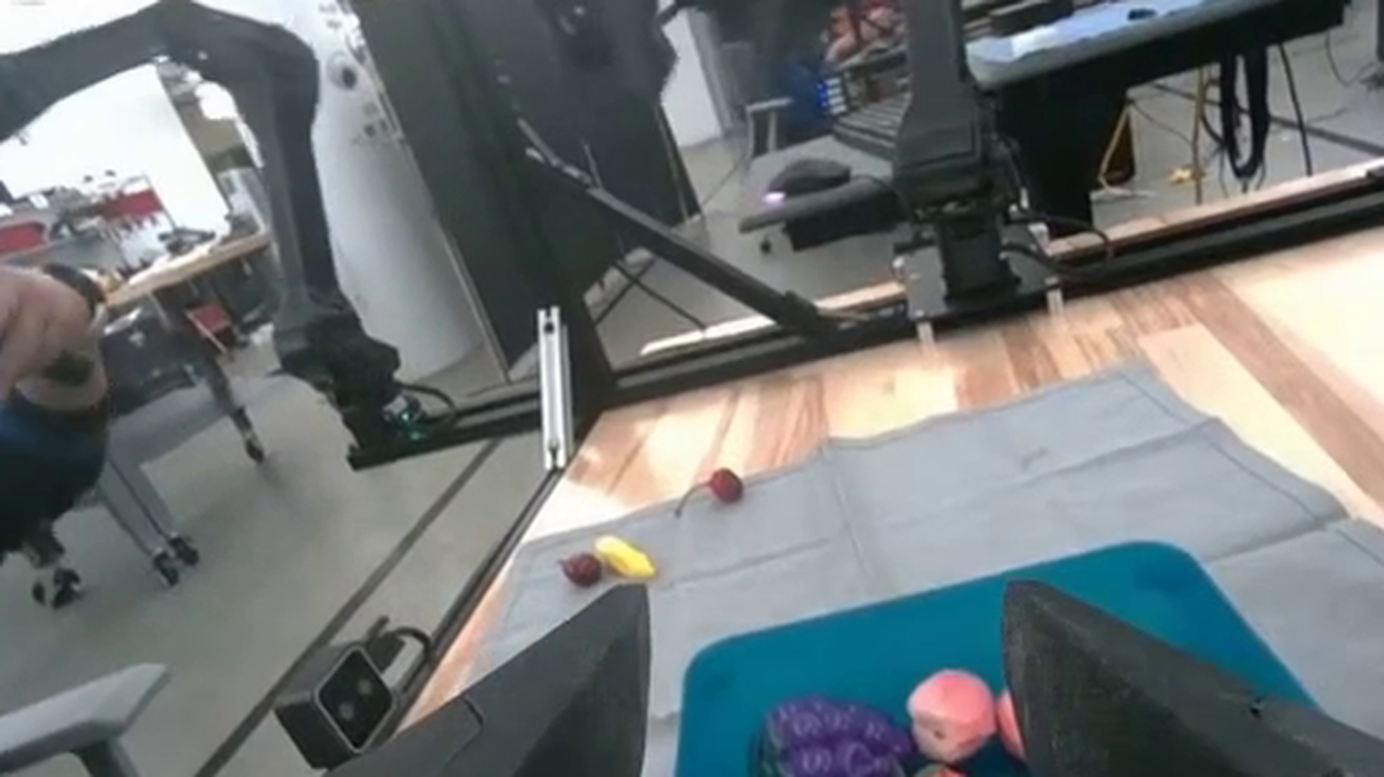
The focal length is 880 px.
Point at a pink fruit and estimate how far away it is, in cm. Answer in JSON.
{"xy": [953, 708], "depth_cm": 30.7}
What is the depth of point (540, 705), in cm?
7.3
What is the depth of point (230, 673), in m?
2.369
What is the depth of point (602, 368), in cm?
81.6
